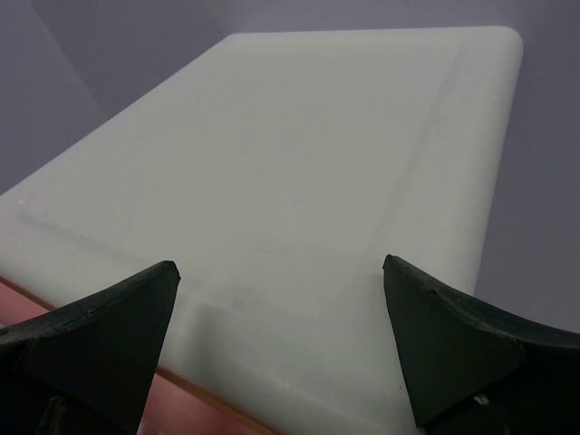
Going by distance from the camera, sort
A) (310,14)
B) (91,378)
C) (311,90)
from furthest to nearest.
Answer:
(310,14), (311,90), (91,378)

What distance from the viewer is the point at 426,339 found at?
0.330 ft

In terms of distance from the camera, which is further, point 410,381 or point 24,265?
point 24,265

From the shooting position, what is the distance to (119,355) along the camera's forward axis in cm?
9.9

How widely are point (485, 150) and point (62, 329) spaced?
0.205 metres

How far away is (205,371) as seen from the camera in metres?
0.137

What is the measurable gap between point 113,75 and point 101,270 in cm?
53.1

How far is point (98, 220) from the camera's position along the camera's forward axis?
8.25 inches

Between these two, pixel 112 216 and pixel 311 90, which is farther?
pixel 311 90

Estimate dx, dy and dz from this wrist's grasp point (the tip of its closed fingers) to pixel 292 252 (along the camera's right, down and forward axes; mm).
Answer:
(5, -4, 16)

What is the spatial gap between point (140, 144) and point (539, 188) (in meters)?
0.408

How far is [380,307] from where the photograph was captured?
137mm

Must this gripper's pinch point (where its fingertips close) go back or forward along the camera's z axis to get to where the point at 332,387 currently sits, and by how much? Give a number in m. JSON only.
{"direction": "back", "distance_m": 0.030}

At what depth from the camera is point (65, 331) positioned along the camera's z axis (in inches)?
3.04

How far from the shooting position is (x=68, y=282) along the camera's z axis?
0.180 metres

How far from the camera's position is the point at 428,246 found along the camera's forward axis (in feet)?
0.496

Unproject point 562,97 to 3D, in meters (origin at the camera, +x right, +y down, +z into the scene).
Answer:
(0.247, -0.112, 0.323)

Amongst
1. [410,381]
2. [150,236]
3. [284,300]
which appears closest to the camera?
[410,381]

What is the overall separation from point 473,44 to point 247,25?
0.826ft

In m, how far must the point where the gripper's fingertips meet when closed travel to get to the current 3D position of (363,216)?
0.050

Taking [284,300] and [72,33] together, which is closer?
[284,300]

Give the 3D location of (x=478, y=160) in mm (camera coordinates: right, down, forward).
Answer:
(99, -31, 189)

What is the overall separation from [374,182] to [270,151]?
0.071m

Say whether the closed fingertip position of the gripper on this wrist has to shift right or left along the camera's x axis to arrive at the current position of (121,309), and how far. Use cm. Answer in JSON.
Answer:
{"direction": "left", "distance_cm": 4.3}

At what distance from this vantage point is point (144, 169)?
240 millimetres

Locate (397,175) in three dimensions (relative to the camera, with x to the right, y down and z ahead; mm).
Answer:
(56, -24, 191)

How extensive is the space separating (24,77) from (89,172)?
1.511 feet
